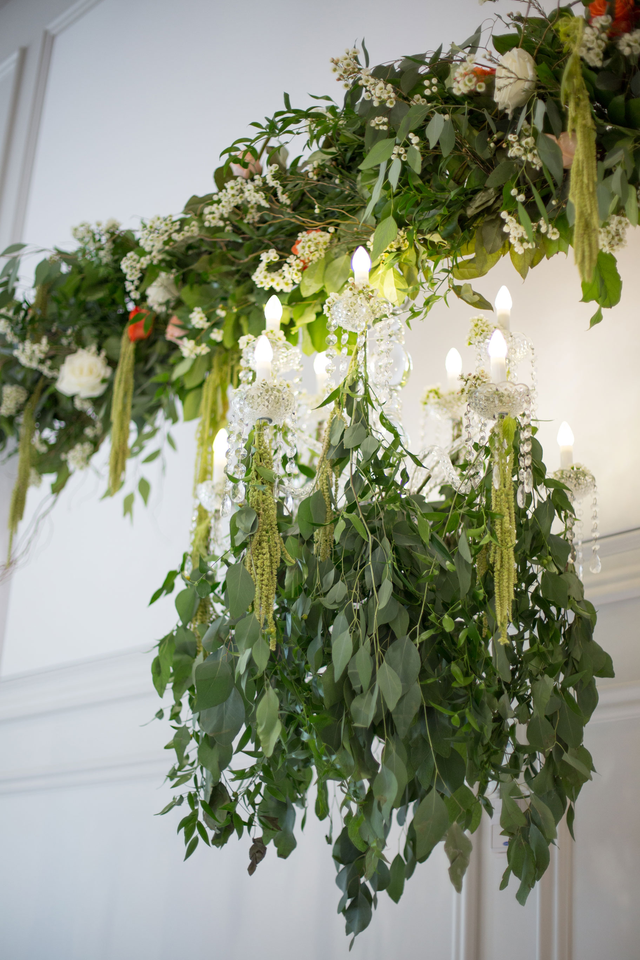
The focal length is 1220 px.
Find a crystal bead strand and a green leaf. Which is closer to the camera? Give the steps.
Crystal bead strand: at (594, 535), depth ≈ 172.4 cm
Green leaf: at (430, 824), depth ≈ 141.2 cm
Comparison: 141.2 < 172.4
Closer to the camera: green leaf
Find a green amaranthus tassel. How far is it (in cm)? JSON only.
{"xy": [582, 151], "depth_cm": 148.2}
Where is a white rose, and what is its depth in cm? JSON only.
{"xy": [514, 80], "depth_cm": 159.6}
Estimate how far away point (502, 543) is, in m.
1.529
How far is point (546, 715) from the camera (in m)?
1.561
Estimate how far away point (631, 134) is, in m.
1.597
